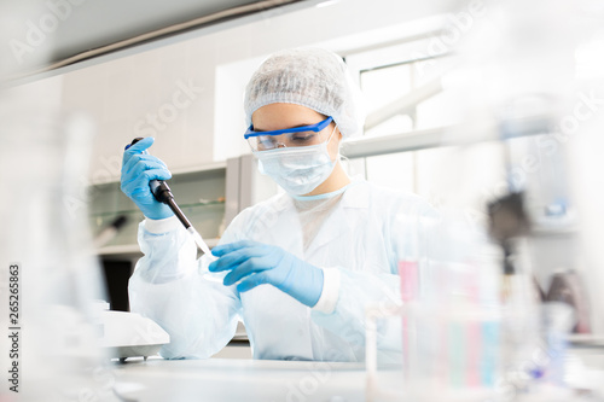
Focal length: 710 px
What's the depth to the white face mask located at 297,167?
Looks like 1.39 m.

